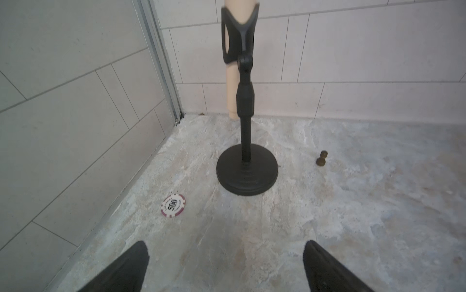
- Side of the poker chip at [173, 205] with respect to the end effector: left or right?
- left
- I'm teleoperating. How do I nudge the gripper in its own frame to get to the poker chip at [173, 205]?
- left: 8.7 cm, down: 10.3 cm and forward: 14.0 cm
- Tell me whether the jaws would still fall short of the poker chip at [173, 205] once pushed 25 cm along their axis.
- no
